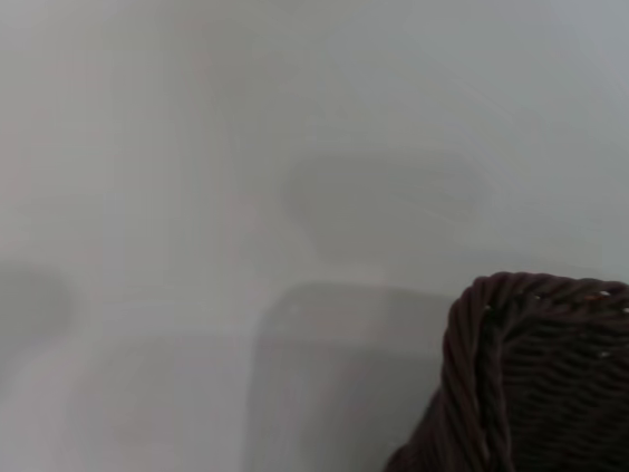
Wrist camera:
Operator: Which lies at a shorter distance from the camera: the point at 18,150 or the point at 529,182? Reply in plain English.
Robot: For the point at 18,150 versus the point at 529,182, closer to the camera is the point at 18,150.
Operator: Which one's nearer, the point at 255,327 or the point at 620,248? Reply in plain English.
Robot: Of the point at 255,327 and the point at 620,248, nearest the camera position is the point at 255,327.
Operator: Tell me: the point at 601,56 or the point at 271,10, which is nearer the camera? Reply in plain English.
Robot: Of the two, the point at 601,56 and the point at 271,10, the one nearest the camera is the point at 271,10.
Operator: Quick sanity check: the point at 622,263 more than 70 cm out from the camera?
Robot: No
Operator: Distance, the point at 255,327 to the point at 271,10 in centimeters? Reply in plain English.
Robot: The distance of the point at 255,327 from the point at 271,10 is about 16 cm.
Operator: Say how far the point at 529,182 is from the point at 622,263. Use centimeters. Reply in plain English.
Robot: As the crow flies, the point at 529,182 to the point at 622,263 is 7 cm.
